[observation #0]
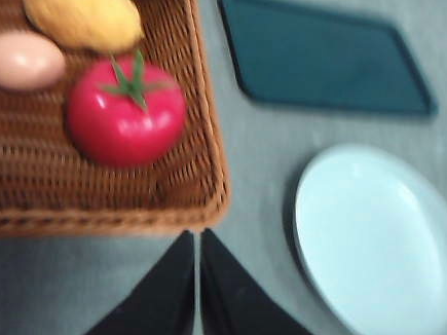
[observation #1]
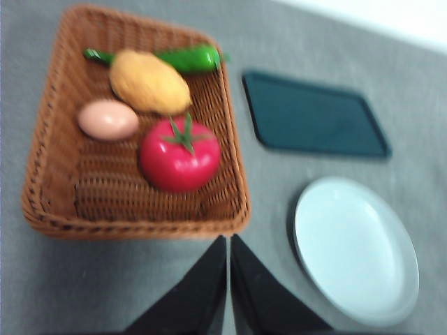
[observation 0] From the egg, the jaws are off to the right as seen in the photo.
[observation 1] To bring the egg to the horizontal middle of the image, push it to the right.
